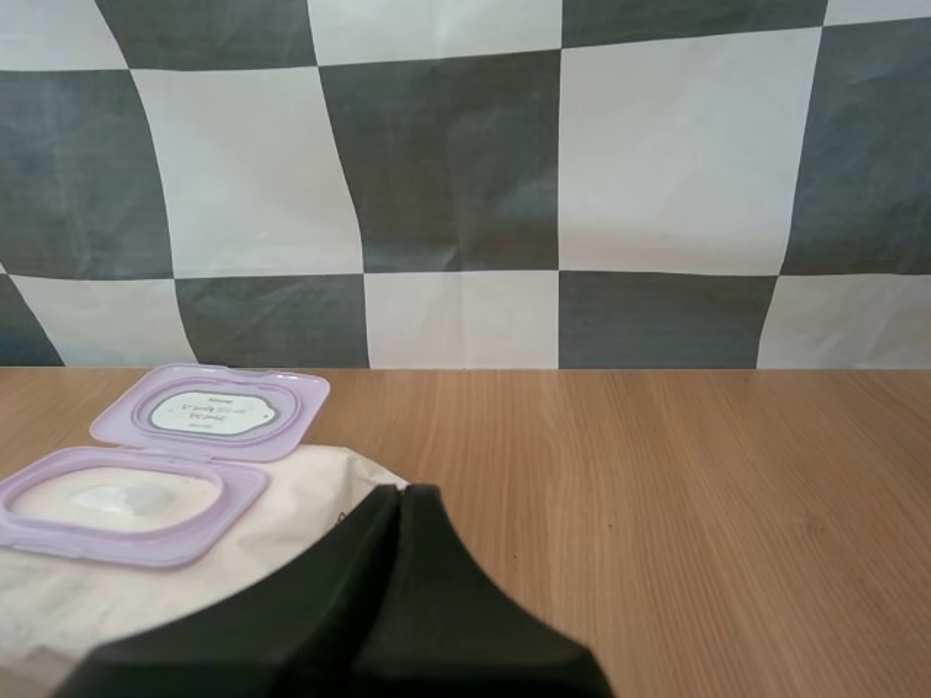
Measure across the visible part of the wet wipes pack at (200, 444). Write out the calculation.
Physical span ≈ 13.8 cm
Opposite edges: (54, 553), (297, 374)
Apparent span = √((297 − 54)² + (553 − 374)²) = 302 px
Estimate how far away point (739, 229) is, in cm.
39.4
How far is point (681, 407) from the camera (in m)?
0.41
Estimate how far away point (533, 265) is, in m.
0.43
